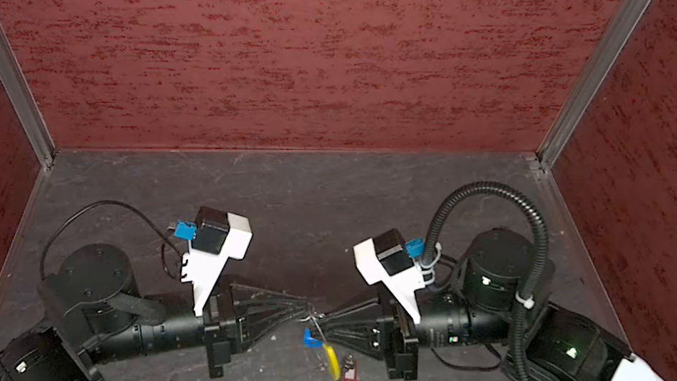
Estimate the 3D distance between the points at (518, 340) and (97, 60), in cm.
93.2
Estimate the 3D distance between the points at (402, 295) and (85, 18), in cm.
83.1
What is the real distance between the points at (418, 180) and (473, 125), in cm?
18.1
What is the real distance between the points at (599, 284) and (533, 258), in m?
0.768
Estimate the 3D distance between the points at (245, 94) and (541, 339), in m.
0.803
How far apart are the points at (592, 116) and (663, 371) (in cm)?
51.9
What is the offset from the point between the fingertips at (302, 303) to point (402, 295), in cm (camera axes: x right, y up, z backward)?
9.4, 1.2, 2.3
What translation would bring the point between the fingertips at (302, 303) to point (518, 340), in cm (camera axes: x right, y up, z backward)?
19.9, -2.9, 3.2
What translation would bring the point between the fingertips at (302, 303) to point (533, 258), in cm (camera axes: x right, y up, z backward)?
20.1, 5.0, 5.6
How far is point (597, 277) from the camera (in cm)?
109.1
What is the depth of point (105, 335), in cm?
43.9
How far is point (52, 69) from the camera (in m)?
1.094
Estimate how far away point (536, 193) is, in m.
1.179
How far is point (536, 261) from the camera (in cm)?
45.8
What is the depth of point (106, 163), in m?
1.219
